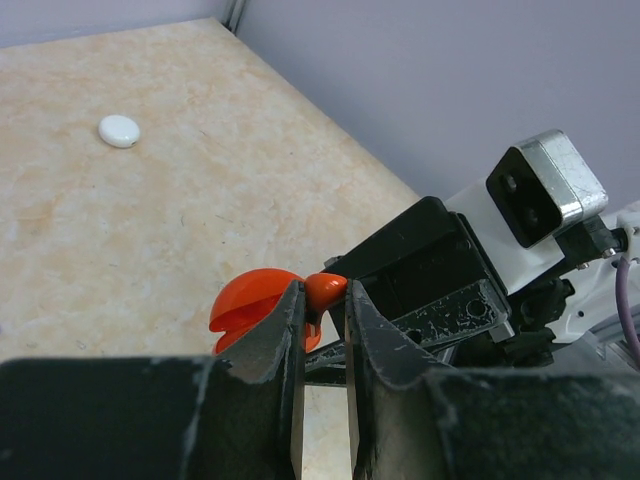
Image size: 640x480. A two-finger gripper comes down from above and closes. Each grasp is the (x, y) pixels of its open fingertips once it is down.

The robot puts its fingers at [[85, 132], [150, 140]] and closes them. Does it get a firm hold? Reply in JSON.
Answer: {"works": true}

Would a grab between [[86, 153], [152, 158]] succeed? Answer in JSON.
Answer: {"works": false, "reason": "misses"}

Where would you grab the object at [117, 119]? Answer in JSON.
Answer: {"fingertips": [[89, 129], [146, 140]]}

